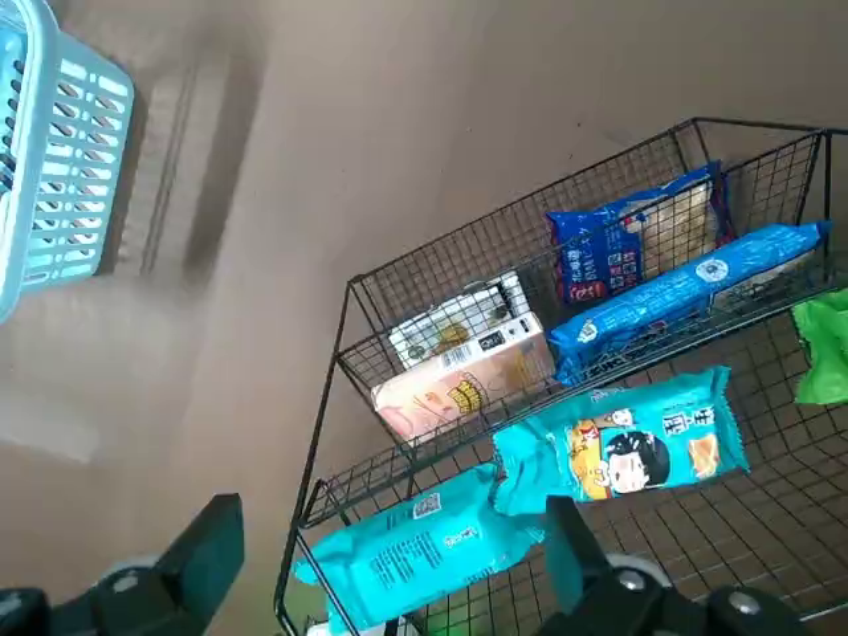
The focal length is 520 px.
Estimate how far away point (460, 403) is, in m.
0.455
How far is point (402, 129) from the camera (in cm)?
58.8
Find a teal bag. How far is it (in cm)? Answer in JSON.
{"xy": [411, 543], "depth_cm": 25.6}
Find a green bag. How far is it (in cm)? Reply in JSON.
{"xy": [823, 346], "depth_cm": 23.6}
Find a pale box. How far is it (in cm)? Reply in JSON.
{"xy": [464, 366], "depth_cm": 42.5}
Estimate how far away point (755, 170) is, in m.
0.572
